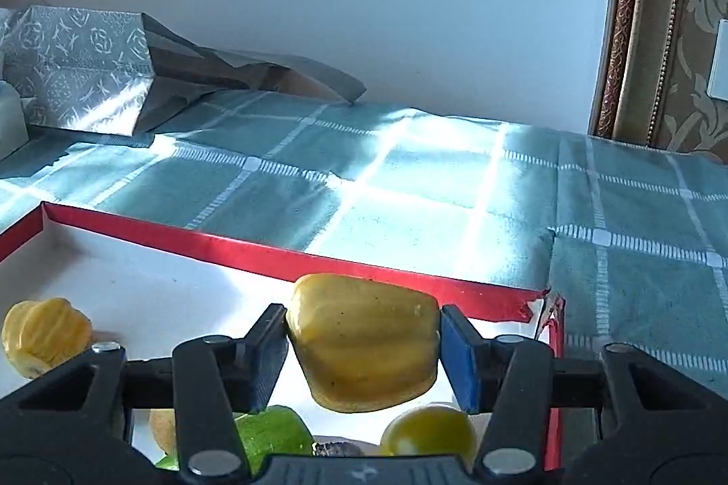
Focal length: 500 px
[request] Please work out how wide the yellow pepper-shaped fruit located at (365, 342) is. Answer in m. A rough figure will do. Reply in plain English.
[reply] Measured across, the yellow pepper-shaped fruit located at (365, 342) comes to 0.04 m.
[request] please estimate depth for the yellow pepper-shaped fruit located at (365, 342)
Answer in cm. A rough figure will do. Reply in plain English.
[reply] The range from the camera to the yellow pepper-shaped fruit located at (365, 342) is 12 cm.
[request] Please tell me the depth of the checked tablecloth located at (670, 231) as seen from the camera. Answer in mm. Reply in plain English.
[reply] The camera sees the checked tablecloth located at (670, 231) at a depth of 324 mm.
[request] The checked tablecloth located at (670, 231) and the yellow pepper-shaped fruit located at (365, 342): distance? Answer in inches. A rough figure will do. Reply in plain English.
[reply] In the real scene, the checked tablecloth located at (670, 231) and the yellow pepper-shaped fruit located at (365, 342) are separated by 12 in, point to point.
